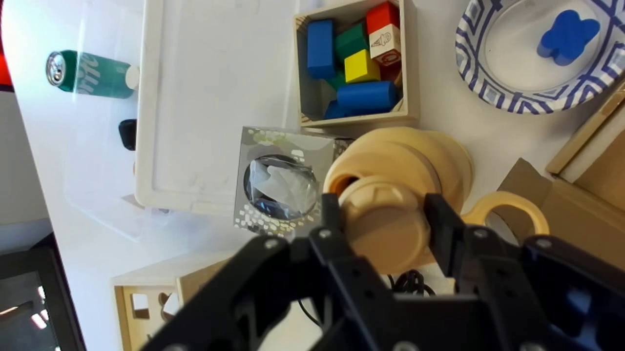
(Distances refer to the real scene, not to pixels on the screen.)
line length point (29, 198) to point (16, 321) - 1.153 meters.
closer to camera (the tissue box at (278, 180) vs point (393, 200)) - Point (393, 200).
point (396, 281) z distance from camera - 0.446 meters.
